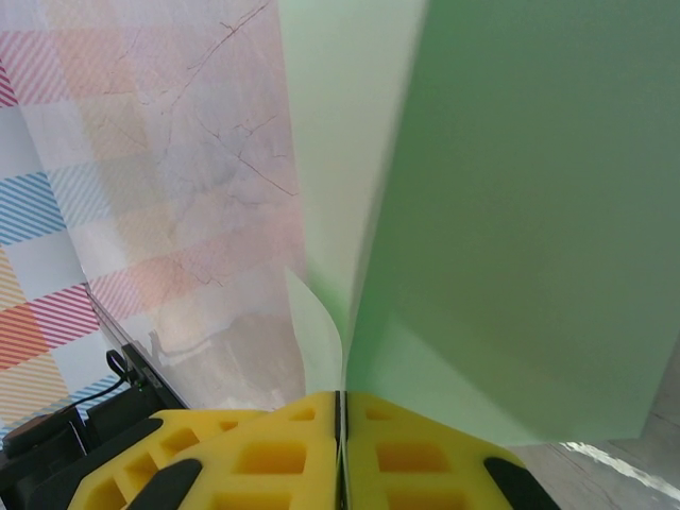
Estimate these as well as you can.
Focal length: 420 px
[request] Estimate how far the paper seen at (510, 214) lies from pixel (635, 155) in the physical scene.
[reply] About 2.2 cm
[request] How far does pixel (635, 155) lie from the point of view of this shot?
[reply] About 6.0 cm
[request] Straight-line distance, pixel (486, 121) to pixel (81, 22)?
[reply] About 24.7 cm
